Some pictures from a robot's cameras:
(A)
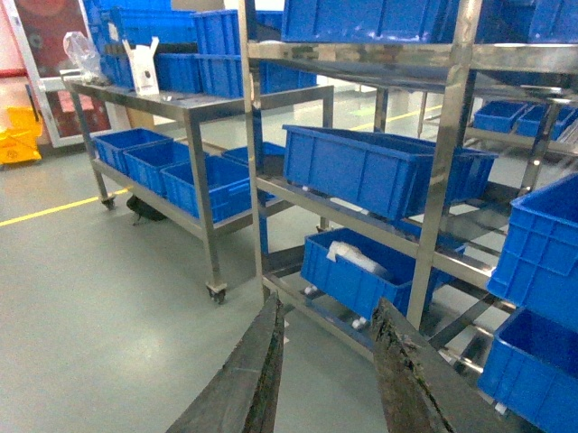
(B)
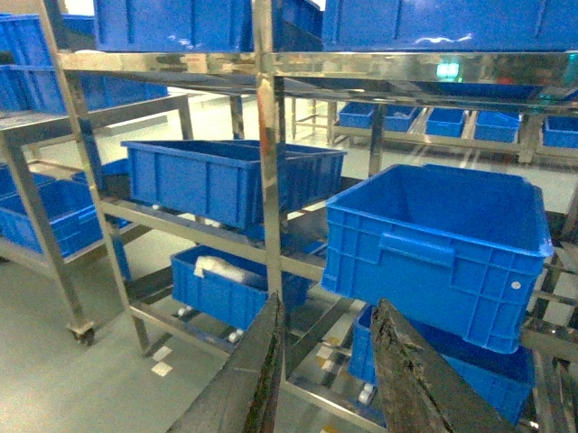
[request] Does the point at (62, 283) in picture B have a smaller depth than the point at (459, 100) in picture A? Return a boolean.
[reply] false
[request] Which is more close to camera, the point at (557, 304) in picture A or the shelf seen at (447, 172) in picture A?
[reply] the point at (557, 304) in picture A
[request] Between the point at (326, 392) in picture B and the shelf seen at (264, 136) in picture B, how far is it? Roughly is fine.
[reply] 28 in
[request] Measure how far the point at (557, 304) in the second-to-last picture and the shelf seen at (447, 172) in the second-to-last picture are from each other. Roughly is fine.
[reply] 12 in
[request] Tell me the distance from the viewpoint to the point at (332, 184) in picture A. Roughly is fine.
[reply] 42 in
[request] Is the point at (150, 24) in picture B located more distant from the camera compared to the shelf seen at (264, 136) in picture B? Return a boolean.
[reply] true
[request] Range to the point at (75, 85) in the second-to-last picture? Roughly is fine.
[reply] 85 in
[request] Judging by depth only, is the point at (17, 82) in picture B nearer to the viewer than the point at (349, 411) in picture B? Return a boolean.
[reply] false
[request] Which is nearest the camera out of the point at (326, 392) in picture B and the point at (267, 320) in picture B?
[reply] the point at (267, 320) in picture B
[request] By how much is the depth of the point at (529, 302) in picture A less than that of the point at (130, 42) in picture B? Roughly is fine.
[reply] 11 in
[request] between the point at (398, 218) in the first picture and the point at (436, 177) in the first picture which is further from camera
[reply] the point at (398, 218) in the first picture
